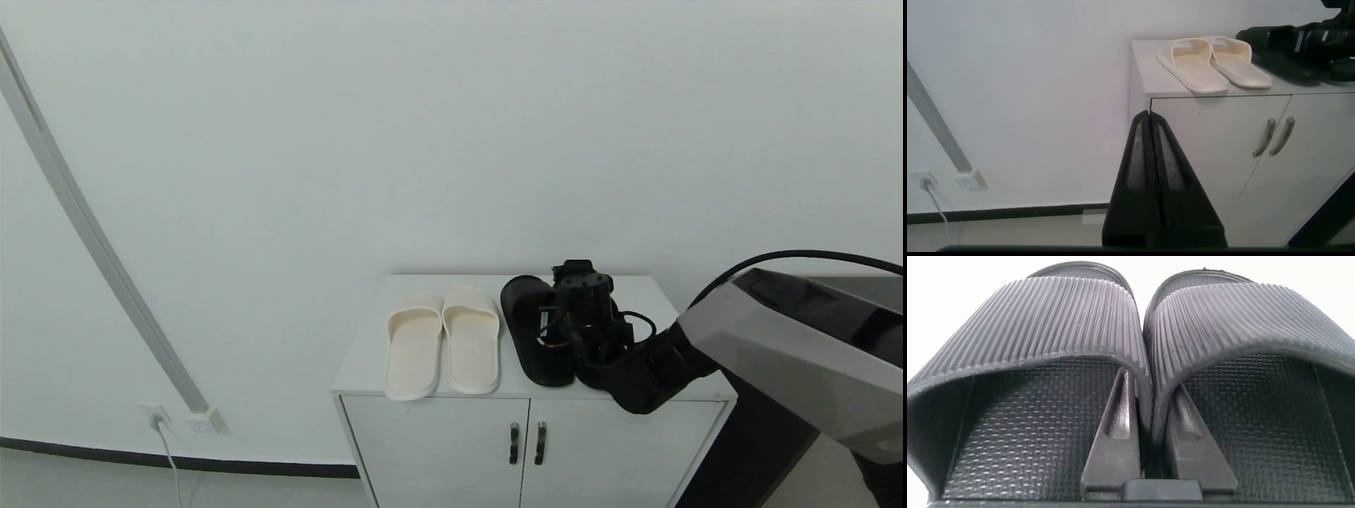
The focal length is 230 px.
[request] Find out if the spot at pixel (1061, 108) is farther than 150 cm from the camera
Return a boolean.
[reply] false
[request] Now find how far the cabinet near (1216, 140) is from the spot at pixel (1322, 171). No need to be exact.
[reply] around 36 cm
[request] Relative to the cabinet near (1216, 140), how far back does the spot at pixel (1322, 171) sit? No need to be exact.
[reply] around 11 cm
